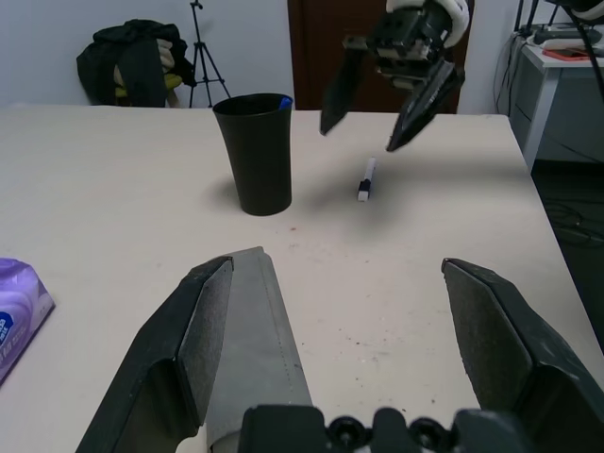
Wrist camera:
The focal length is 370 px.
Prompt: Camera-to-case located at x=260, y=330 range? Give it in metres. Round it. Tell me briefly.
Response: Close to 0.24 m.

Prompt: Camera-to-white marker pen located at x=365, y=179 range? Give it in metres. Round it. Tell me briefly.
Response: Close to 0.44 m.

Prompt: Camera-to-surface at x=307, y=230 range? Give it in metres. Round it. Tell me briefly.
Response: Close to 0.38 m.

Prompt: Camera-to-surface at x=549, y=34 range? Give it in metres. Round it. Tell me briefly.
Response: Close to 1.42 m.

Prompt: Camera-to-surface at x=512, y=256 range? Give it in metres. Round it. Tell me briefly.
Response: Close to 0.32 m.

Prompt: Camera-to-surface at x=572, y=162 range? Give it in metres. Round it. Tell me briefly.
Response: Close to 1.88 m.

